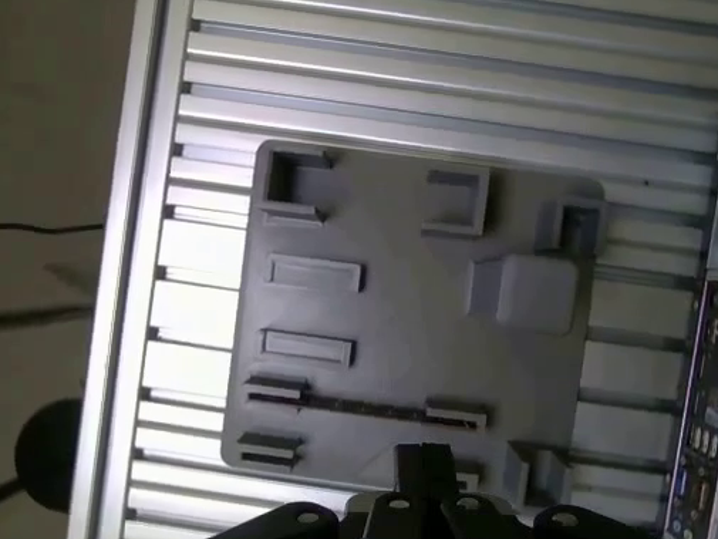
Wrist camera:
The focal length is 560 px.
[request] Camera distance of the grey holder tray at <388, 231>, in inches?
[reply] 13.7 in
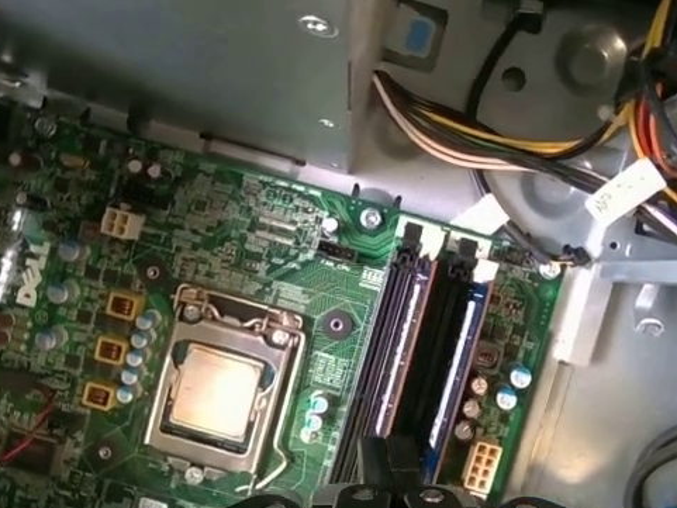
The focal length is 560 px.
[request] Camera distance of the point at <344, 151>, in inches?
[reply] 7.2 in
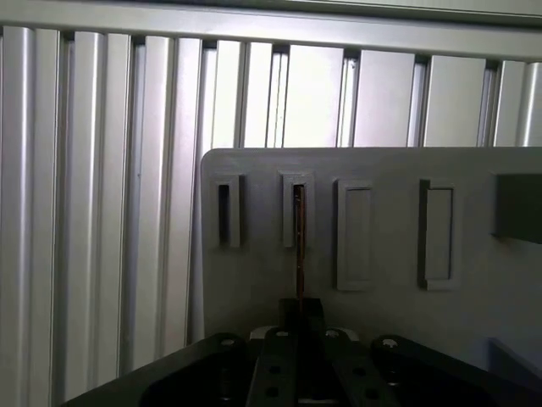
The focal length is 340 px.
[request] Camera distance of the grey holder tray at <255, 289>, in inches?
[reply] 7.2 in
